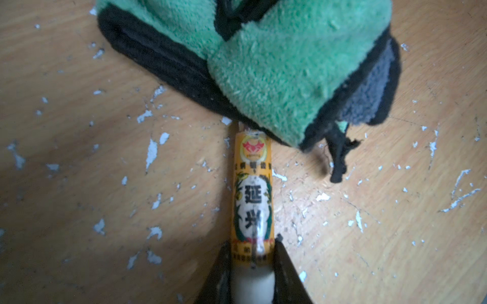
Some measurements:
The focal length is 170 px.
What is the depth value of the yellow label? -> 8.0 centimetres
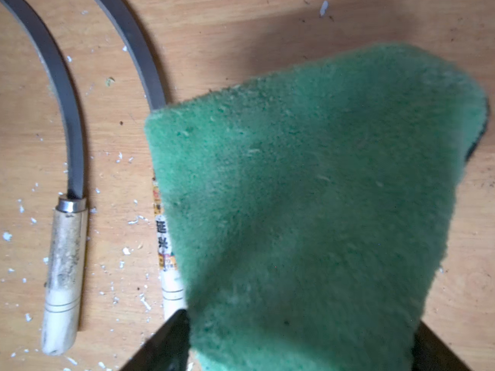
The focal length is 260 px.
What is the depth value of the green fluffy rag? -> 9.8 centimetres
